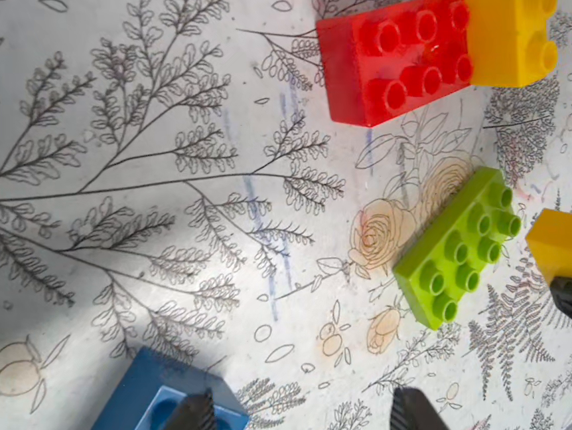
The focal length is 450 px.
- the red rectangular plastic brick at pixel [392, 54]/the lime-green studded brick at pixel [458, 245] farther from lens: the lime-green studded brick
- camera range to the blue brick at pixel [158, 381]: 5 inches
